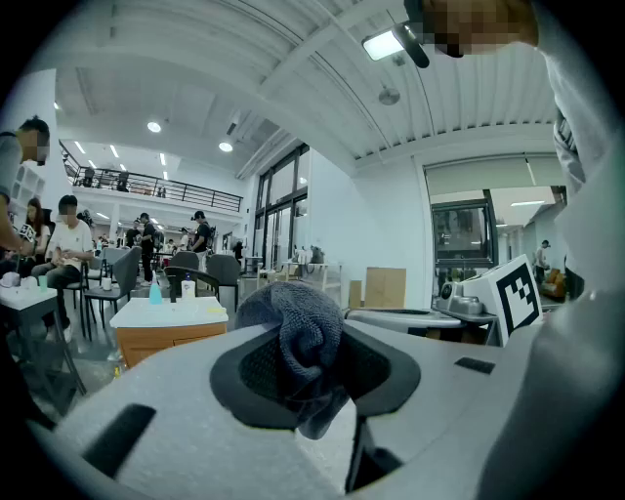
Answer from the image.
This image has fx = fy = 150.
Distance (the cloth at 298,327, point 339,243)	2.68 m
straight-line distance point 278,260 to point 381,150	3.82 m
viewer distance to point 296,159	4.29 m
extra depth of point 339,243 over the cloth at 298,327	2.63 m
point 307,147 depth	4.10 m
